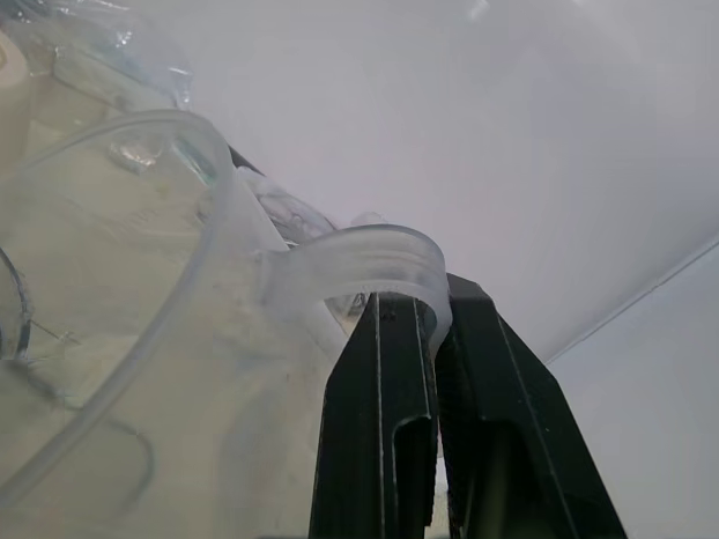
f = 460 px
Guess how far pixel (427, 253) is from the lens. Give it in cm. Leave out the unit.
8.6
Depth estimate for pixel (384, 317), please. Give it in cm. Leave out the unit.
7.4
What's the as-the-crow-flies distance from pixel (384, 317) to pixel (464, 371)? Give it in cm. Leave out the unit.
1.5
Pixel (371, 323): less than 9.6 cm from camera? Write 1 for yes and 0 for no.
1
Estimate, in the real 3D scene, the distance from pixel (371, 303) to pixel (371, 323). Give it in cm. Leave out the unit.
0.5
